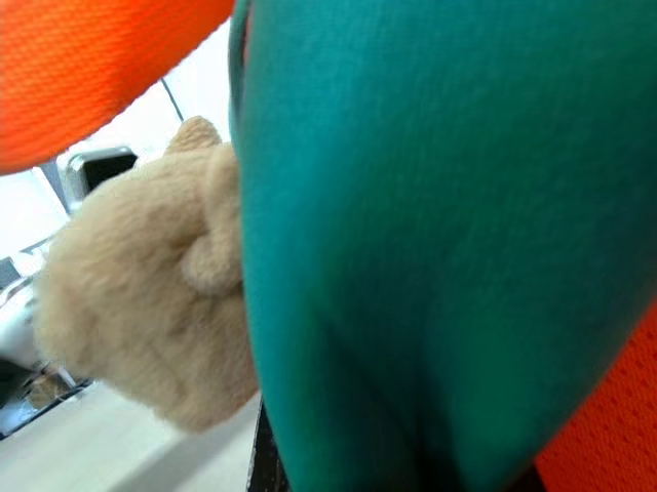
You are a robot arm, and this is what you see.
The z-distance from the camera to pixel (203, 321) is 69 millimeters.
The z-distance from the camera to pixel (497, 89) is 50 millimeters.
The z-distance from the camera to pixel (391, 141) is 52 millimeters.
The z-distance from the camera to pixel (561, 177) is 51 millimeters.
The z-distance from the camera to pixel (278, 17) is 54 millimeters.
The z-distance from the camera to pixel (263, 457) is 67 millimeters.
